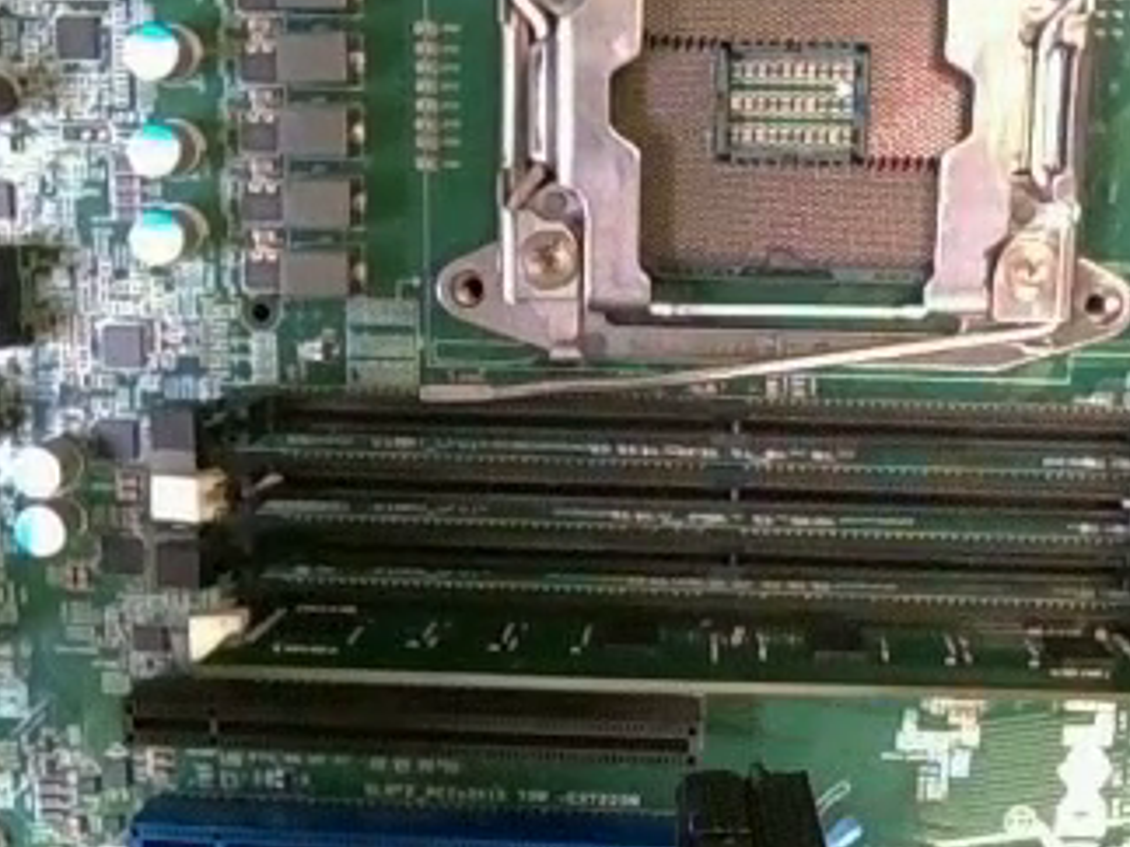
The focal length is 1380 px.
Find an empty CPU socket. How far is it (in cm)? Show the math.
Location: (785, 85)
Opposite edges: (506, 84), (1087, 90)
Apparent size = sqrt((1087 - 506)**2 + (90 - 84)**2) = 581 px
Physical size ~ 8.2 cm
Depth = focal length * physical size / apparent size = 1380 * 8.2 / 581 = 19.5 cm
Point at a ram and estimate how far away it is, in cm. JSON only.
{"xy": [701, 649], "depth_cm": 19.7}
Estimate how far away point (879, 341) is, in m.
0.20
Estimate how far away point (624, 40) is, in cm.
19.2
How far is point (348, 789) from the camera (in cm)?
22.3
